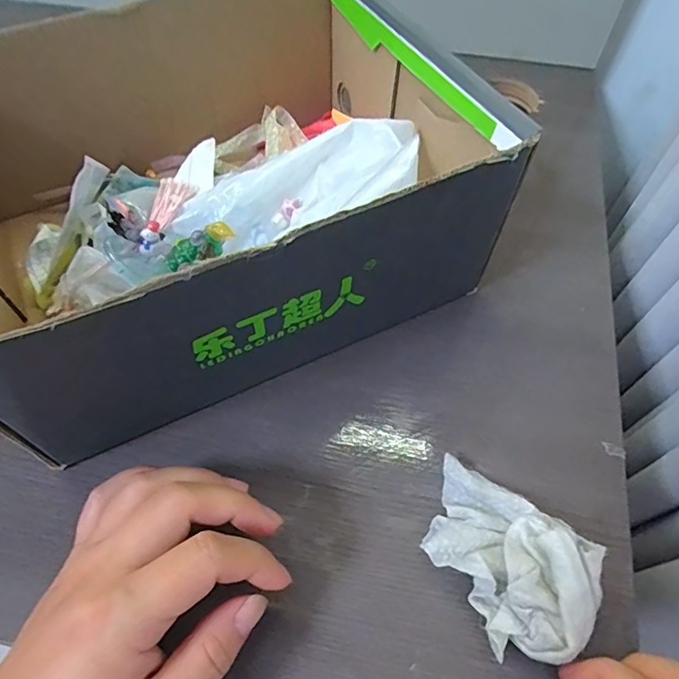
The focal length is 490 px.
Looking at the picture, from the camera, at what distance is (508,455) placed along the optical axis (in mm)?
265

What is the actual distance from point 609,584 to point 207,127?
41.4cm

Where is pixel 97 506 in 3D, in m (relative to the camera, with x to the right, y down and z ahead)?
(-0.106, 0.074, 0.205)

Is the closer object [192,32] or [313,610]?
[313,610]

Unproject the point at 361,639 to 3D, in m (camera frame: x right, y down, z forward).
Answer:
(0.010, 0.139, 0.210)

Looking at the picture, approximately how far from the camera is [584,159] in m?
0.42

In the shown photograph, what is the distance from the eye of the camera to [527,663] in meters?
0.20

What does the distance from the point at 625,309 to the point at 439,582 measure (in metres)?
0.31

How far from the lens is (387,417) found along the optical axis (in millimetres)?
271

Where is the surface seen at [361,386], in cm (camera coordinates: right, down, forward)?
(1.3, 2.9, 28.2)

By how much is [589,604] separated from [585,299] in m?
0.20

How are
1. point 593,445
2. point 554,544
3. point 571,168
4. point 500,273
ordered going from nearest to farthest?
point 554,544, point 593,445, point 500,273, point 571,168

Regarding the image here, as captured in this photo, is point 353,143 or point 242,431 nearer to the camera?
point 242,431

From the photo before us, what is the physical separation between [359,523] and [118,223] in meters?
0.21

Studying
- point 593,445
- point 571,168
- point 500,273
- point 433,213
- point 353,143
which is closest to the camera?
point 433,213

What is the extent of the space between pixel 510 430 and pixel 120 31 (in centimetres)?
33.9

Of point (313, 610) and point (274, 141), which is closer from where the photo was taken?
point (313, 610)

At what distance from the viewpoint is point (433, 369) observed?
0.29m

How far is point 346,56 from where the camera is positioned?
0.41 metres

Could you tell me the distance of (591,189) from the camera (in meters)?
0.40

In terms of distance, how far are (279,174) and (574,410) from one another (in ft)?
0.74

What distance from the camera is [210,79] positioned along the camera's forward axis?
0.39m

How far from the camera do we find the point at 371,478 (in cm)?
25.4
